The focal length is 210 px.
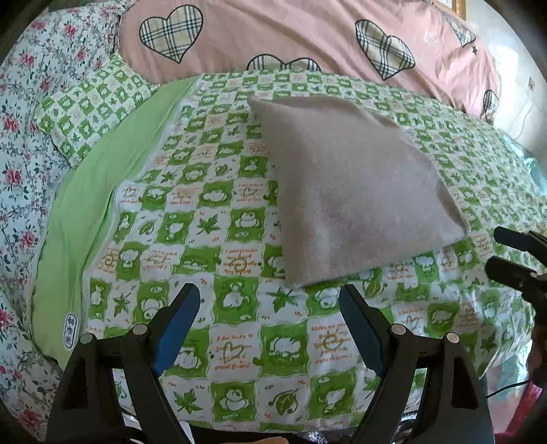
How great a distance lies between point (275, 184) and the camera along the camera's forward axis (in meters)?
0.258

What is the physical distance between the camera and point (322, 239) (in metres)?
0.168

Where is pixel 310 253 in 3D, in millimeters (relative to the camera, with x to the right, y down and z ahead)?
(33, 19, 165)

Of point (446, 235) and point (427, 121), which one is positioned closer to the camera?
point (446, 235)

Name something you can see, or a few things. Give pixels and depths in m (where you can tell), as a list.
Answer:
- green-and-white checked bed cover (212, 218): 0.227 m
- plain green strip (89, 218): 0.221 m
- beige fleecy garment (352, 184): 0.183 m
- small checked pillow (92, 109)

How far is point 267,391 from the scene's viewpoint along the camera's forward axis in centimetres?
12.8

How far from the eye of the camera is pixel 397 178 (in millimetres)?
194

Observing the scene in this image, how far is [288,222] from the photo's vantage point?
179mm

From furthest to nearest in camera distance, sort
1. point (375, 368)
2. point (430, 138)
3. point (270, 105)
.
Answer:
point (430, 138)
point (270, 105)
point (375, 368)

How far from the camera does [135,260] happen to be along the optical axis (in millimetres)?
187

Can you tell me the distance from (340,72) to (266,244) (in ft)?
1.818

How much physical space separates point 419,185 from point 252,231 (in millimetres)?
200

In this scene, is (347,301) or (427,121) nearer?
(347,301)

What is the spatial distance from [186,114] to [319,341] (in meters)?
0.447

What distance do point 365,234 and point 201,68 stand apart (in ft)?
2.013

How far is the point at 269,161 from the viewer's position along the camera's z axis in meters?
0.284

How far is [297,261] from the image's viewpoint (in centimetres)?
16.4

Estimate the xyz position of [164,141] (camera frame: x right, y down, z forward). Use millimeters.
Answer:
(-192, -164, 332)
